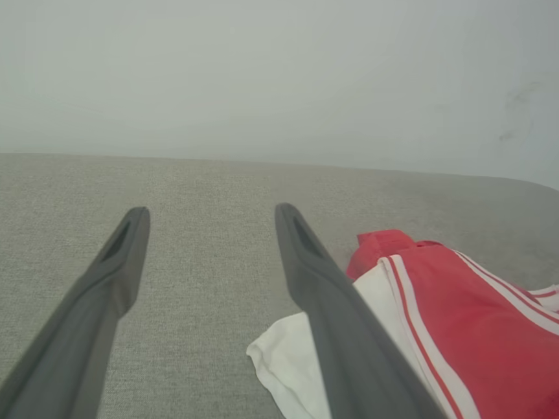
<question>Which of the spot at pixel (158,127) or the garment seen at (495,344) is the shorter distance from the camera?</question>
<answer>The garment seen at (495,344).</answer>
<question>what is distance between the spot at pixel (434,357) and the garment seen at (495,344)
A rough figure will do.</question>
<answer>4 centimeters.</answer>
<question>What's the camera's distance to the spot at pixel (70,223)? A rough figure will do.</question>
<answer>29 centimeters.</answer>
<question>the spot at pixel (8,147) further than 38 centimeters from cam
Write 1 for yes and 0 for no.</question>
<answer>1</answer>
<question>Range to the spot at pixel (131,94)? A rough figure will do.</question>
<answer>53 centimeters.</answer>
